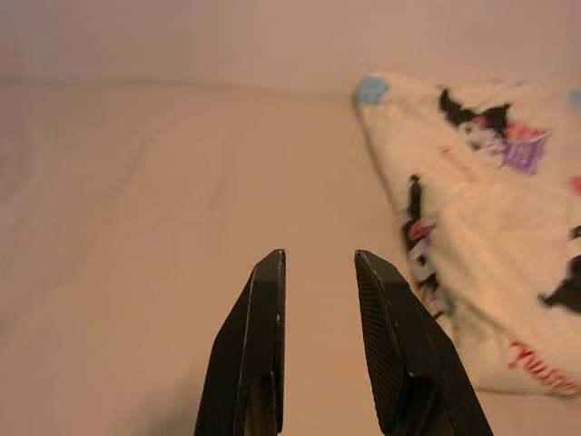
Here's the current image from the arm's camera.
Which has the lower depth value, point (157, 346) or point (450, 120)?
point (157, 346)
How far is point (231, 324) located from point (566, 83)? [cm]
117.2 cm
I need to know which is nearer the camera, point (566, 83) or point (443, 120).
point (443, 120)
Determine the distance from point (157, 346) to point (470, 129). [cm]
76.0 cm
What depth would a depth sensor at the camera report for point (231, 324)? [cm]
7.8 cm
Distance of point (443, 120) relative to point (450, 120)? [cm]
2.4 cm
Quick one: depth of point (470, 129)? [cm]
82.5 cm
